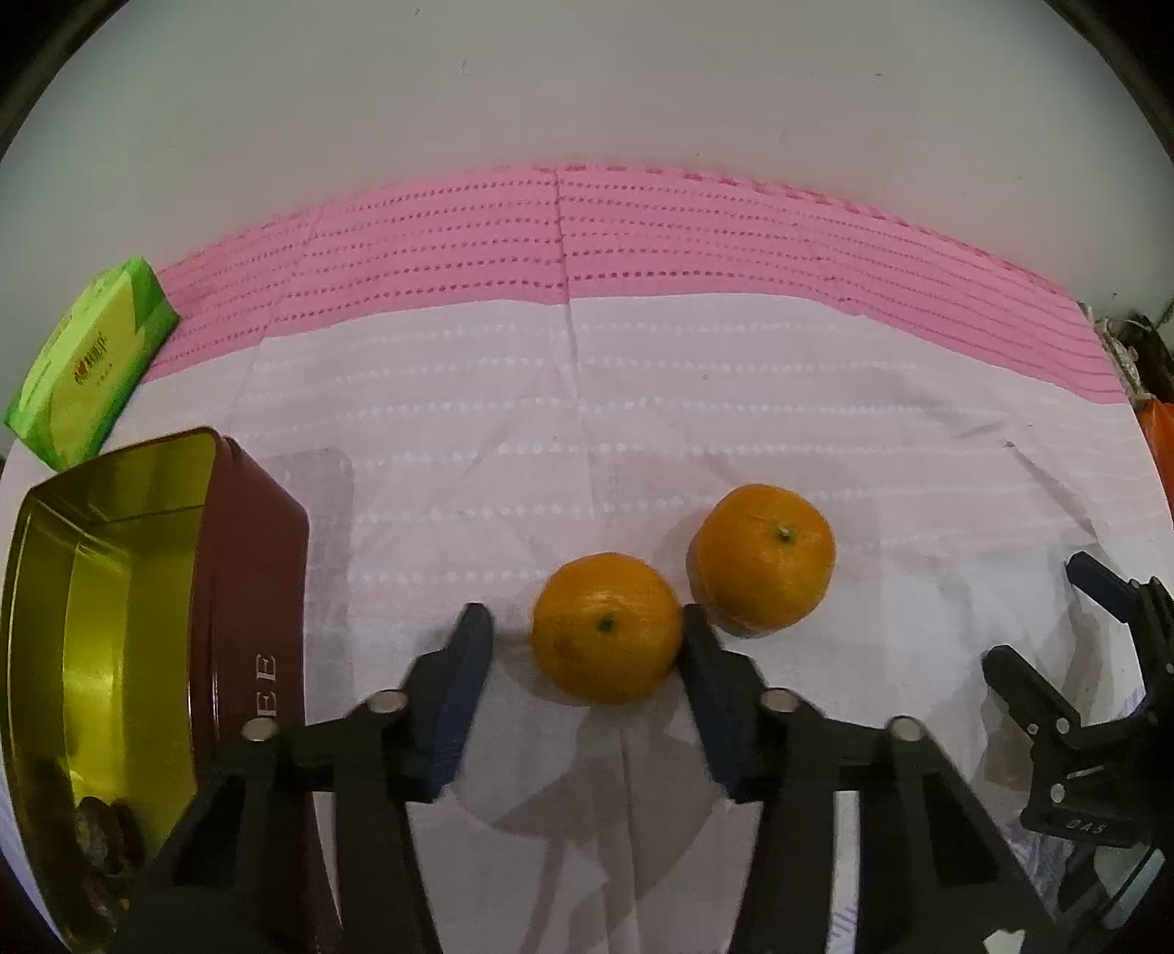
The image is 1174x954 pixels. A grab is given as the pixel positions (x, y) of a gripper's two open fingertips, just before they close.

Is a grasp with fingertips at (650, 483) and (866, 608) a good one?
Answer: Yes

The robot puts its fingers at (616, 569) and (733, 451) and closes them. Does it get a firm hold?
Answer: No

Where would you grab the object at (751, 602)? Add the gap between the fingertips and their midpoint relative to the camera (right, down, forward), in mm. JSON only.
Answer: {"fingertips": [[690, 498], [816, 640]], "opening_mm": 55, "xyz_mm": [48, 19, 120]}

